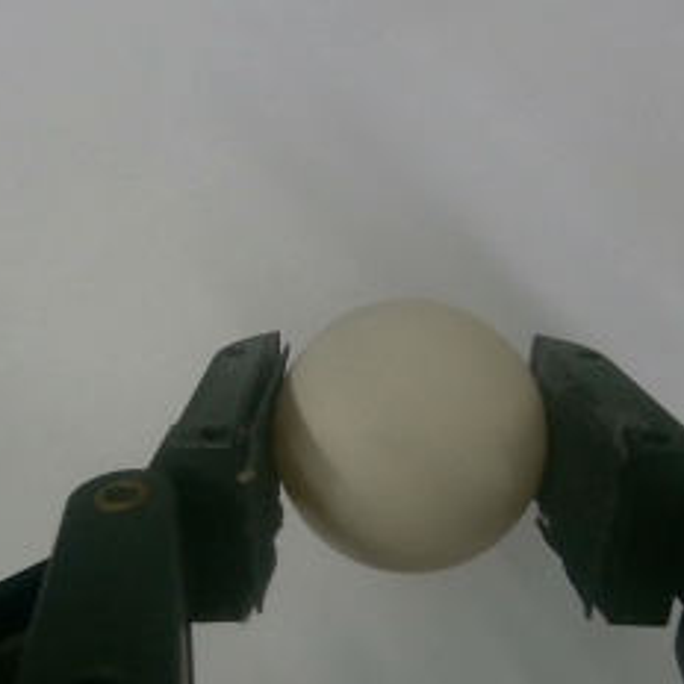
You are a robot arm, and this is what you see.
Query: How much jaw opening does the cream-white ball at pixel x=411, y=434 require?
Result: Around 3.8cm, I'd say.
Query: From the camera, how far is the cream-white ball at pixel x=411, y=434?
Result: The cream-white ball at pixel x=411, y=434 sits about 8.4cm away.
